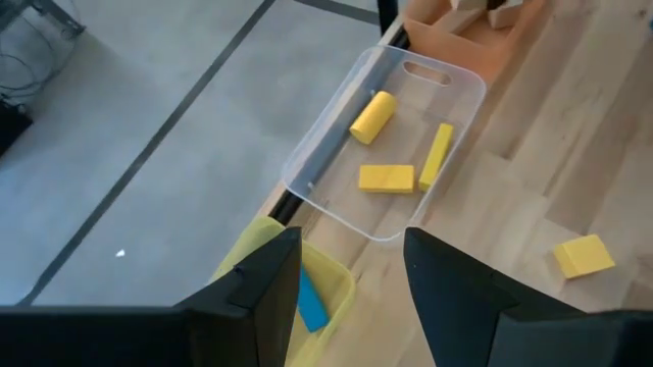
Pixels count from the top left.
<question>Measure the sideways offset of the blue block at (x=310, y=300) from the jaws. (Unit: mm) Number only. Use signs: + is right.</question>
<answer>-29</answer>
<question>Please estimate how far the blue block at (x=310, y=300) lies ahead of the gripper tips along its pointing axis. (Unit: mm) Number only.</question>
<answer>184</answer>
